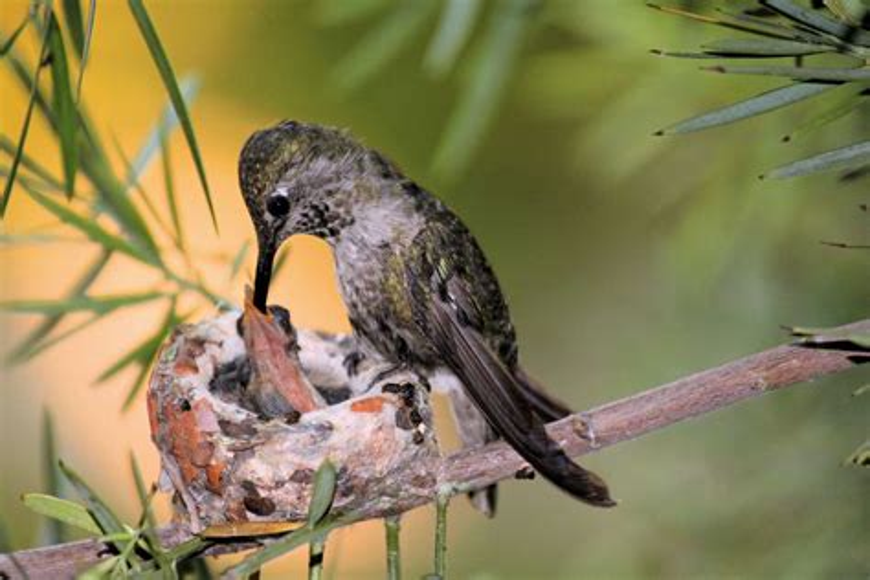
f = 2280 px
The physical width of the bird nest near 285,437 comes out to 4.2 centimeters.
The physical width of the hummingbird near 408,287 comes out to 2.4 centimeters.
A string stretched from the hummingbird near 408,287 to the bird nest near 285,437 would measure 3.5 centimeters.
